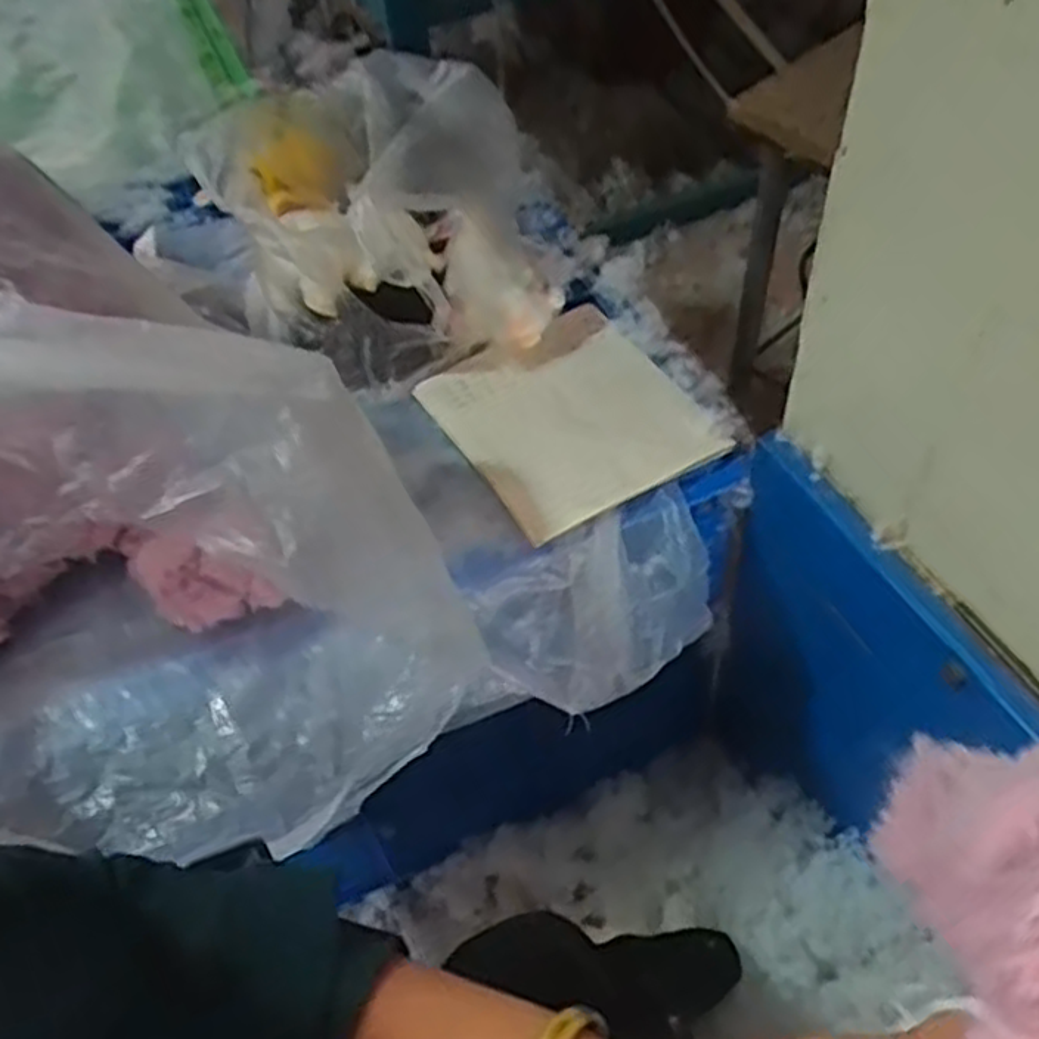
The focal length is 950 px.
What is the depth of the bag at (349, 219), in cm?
77.7
